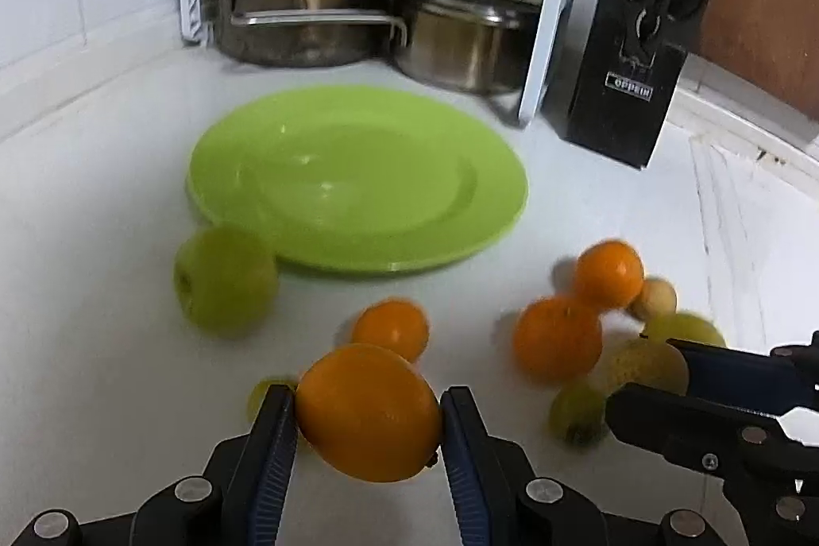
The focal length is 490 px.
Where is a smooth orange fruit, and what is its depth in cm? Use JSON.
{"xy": [366, 411], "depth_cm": 10.7}
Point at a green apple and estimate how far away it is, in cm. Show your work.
Position in the image: (225, 268)
Endpoints: (211, 332), (237, 228)
Apparent size = √((237 − 211)² + (332 − 228)²) = 107 px
Real size ≈ 4.7 cm
Depth = focal length × real size / apparent size = 490 × 4.7 / 107 = 21.5 cm
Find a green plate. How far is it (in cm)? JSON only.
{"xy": [349, 178], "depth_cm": 31.7}
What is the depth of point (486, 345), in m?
0.233
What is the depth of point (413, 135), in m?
0.367
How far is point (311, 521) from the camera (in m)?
0.165
